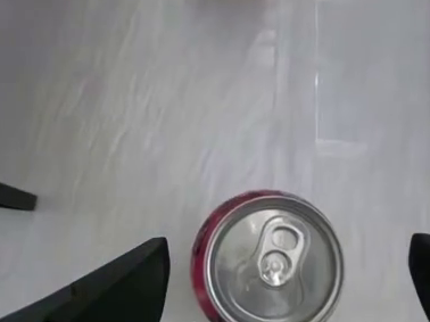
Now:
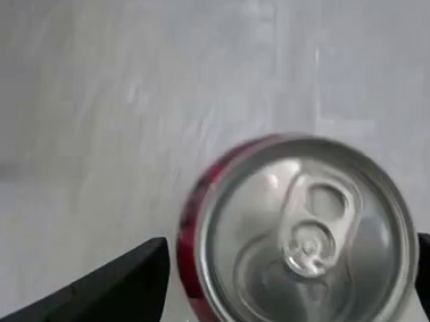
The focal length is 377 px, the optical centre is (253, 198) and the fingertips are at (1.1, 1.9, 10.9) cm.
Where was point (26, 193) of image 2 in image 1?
[65, 221]
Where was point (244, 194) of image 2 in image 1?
[234, 234]
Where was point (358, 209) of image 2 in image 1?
[307, 243]
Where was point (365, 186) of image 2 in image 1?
[312, 227]
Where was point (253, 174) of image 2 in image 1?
[239, 221]
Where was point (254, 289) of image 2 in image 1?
[241, 294]
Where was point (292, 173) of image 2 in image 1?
[264, 220]
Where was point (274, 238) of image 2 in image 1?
[253, 262]
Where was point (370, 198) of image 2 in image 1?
[315, 235]
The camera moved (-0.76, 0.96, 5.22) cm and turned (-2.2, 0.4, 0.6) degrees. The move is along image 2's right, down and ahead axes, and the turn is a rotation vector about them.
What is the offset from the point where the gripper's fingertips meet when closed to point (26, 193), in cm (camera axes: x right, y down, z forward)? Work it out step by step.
Same point in image 1: (65, 221)
Lens distortion: small
With the camera's turn undone = (65, 221) rotated by (2.2, -0.4, -0.6) degrees = (62, 209)
Disparity in x = 62 − 26 = 36 px
Pixels from centre = 62 − 253 = -191 px
Depth = (focal length × move right − pixels from centre × move ahead) ÷ disparity = (377 × (-0.76) − (-191) × 5.22) ÷ 36 = (-286.52 − (-997.02)) ÷ 36 = 710.5 ÷ 36 = 19.7 cm
Right of the camera ≈ -12.0 cm
Down from the camera ≈ -0.2 cm
From the fingertips = (right, down, depth) − fingertips = (-12.0, -0.2, 19.7) − (1.1, 1.9, 10.9) = (-13.1, -2.1, 8.8) cm
Would closing now pinch that exact spot? no
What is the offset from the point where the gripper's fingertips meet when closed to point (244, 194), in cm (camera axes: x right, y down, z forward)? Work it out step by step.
Same point in image 1: (234, 234)
Lens distortion: small
With the camera's turn undone = (234, 234) rotated by (2.2, -0.4, -0.6) degrees = (232, 220)
Disparity in y = 220 − 194 = 26 px
Pixels from centre = 220 − 198 = 22 px
Depth = (focal length × move down − pixels from centre × move ahead) ÷ disparity = (377 × 0.96 − 22 × 5.22) ÷ 26 = (361.92 − 114.84) ÷ 26 = 247.08 ÷ 26 = 9.5 cm
Right of the camera = (x − centre x) × depth ÷ focal length = (244 − 253) × 9.5 ÷ 377 = -0.2 cm
Down from the camera = (y − centre y) × depth ÷ focal length = (194 − 198) × 9.5 ÷ 377 = -0.1 cm
From the fingertips = (right, down, depth) − fingertips = (-0.2, -0.1, 9.5) − (1.1, 1.9, 10.9) = (-1.3, -2.0, -1.4) cm
Would closing now pinch that exact spot? no
